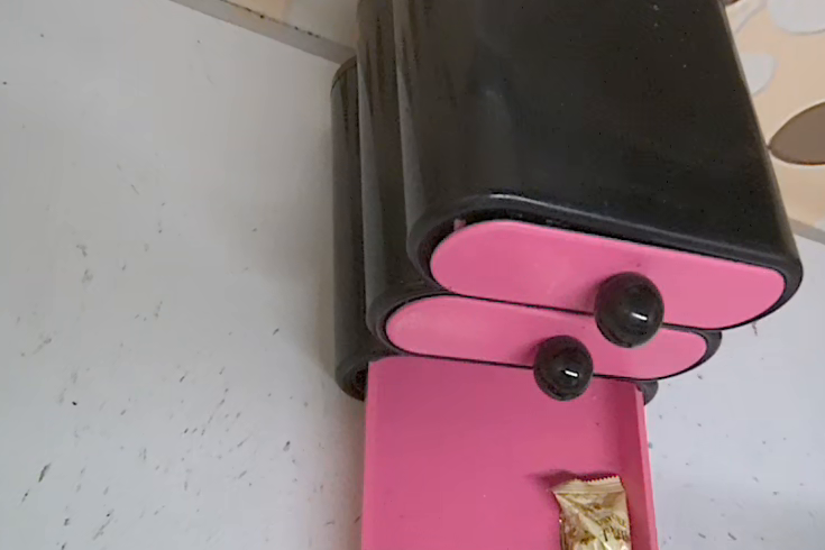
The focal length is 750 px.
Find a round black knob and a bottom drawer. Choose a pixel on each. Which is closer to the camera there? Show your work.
Round black knob: pixel (628, 302), depth ≈ 32.8 cm
Bottom drawer: pixel (470, 442), depth ≈ 43.4 cm
Comparison: 32.8 < 43.4
Closer to the camera: round black knob
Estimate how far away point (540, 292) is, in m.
0.336
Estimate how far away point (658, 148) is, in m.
0.339
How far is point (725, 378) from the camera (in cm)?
56.3
